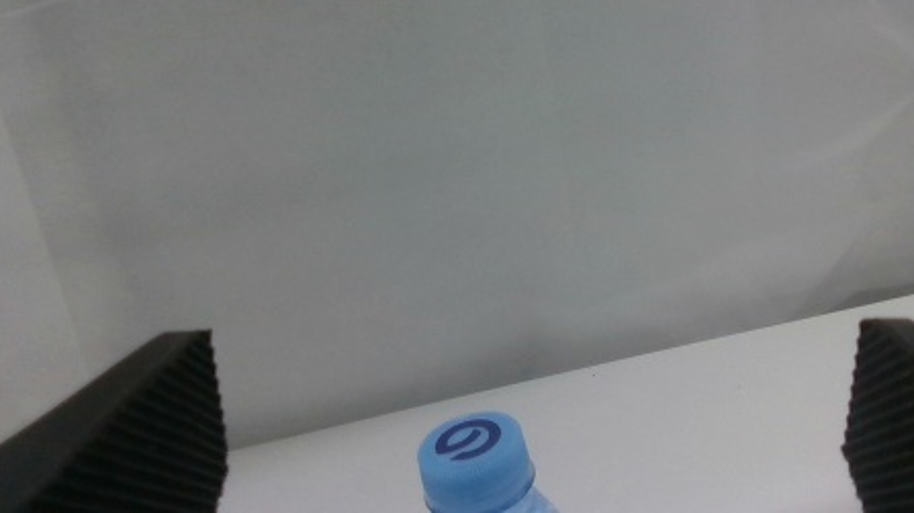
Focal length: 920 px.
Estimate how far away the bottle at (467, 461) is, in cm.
26.3
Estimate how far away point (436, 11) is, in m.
0.556
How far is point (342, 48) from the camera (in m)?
0.558
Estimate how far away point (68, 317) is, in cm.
59.5
